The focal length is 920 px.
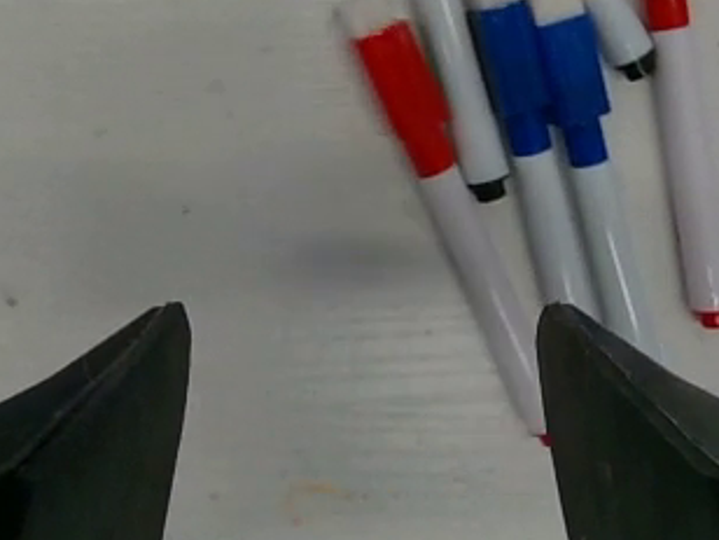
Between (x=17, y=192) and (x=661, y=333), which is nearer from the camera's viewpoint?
(x=17, y=192)

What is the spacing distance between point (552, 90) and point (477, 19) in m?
0.022

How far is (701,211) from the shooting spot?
214 mm

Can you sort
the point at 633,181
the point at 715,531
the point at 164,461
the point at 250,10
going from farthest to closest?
the point at 633,181 → the point at 250,10 → the point at 164,461 → the point at 715,531

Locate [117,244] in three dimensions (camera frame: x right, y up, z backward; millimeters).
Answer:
(-53, 6, -202)

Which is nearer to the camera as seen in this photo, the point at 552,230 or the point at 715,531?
the point at 715,531

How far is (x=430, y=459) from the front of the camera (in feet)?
0.737

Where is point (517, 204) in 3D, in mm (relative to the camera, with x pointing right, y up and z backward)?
(36, 15, -212)

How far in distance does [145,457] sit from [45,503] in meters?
0.037

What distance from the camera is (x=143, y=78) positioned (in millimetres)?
194

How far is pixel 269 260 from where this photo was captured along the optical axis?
207mm

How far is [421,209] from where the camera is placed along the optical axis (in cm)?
20.9

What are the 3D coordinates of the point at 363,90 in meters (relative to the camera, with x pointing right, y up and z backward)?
(0.001, 0.040, -0.200)

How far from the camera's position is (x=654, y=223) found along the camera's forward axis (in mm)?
215

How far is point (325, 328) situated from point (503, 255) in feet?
0.145

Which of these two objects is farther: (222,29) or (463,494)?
(463,494)

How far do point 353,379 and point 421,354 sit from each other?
17mm

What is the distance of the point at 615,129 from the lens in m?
0.210

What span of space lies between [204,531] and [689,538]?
158 mm

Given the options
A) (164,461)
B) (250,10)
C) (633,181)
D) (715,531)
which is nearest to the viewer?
(715,531)

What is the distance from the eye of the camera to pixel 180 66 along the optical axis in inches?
7.64

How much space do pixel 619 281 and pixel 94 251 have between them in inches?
4.69

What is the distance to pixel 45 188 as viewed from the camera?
0.645 feet
